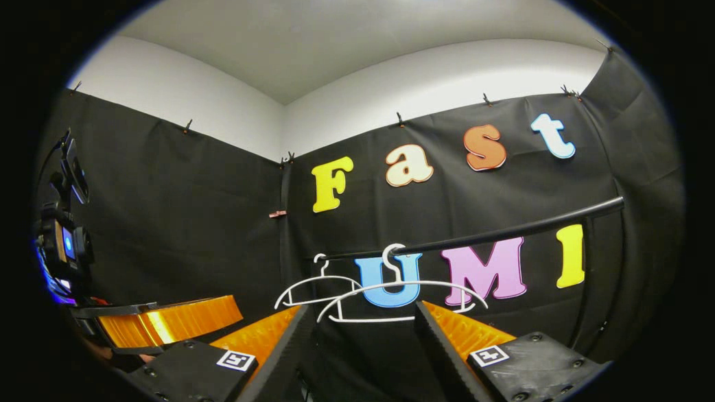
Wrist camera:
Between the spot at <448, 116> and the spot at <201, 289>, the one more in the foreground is the spot at <201, 289>.
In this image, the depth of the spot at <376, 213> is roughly 40.4 inches.
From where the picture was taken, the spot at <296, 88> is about 82.2 inches away.
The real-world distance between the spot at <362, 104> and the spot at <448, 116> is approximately 38.8 inches.
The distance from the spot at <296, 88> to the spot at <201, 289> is 92.1 inches.
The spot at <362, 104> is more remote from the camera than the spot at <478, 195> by 36.2 inches.
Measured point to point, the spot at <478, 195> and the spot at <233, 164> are 49.9 inches apart.
